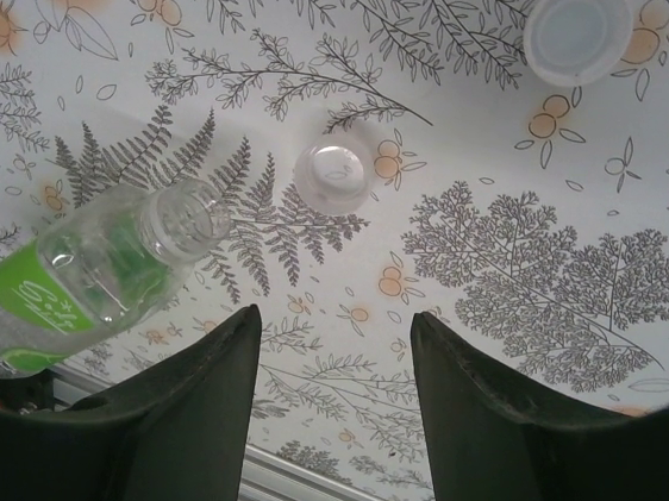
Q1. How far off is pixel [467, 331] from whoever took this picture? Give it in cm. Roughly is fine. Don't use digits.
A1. Twenty-three centimetres.

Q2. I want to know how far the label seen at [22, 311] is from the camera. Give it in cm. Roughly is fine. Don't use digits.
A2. Twenty-one centimetres.

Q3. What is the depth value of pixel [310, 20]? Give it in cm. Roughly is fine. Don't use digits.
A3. Eighteen centimetres.

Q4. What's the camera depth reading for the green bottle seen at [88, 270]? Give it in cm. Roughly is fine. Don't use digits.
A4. Twenty centimetres.

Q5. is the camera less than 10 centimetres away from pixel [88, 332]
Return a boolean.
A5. False

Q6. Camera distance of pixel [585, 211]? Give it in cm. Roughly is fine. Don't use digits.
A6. Nineteen centimetres.

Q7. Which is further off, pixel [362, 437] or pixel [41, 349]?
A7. Pixel [362, 437].

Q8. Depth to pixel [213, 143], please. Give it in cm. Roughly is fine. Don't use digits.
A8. Twenty-one centimetres.

